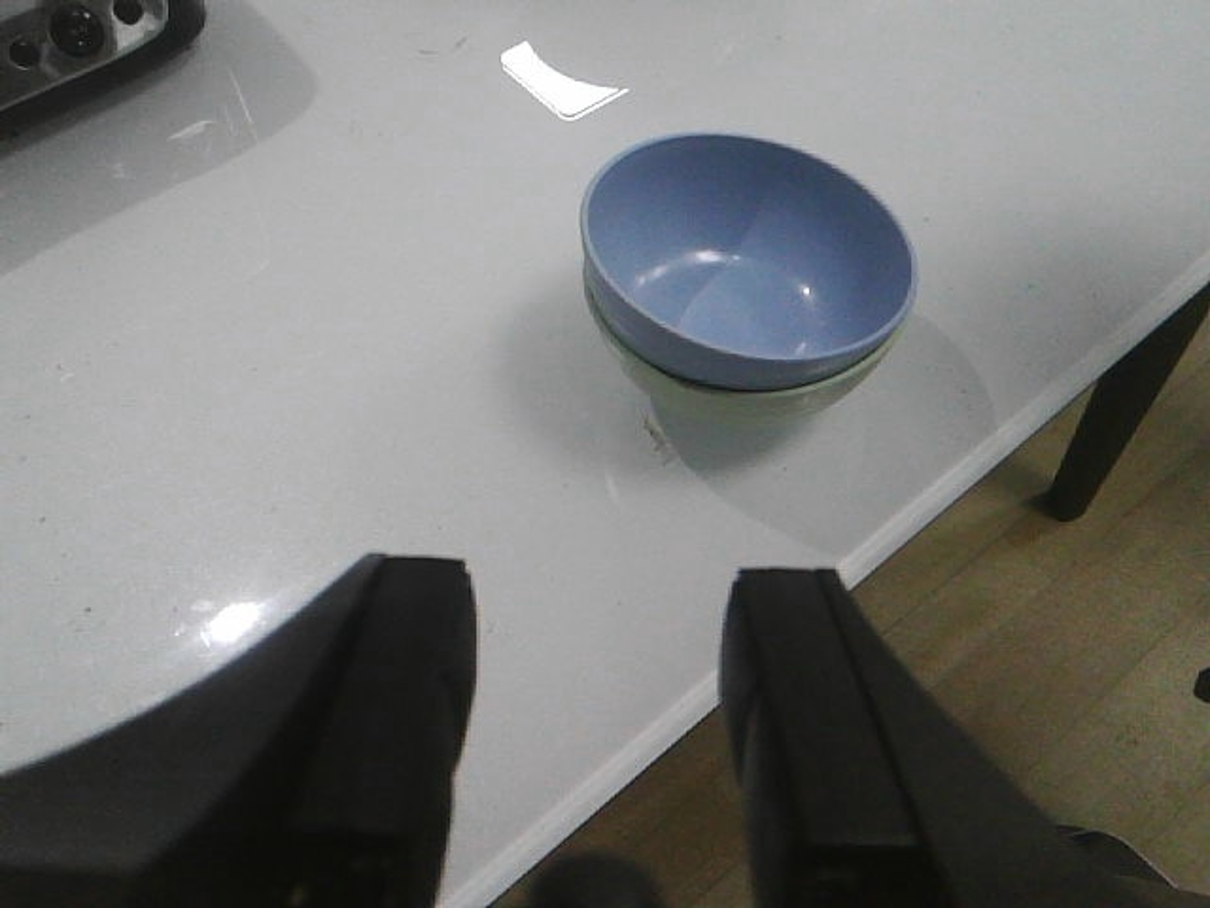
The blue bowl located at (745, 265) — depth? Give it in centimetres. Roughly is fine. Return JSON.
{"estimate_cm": 43}
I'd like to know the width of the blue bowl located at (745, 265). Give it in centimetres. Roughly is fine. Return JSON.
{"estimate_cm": 13}
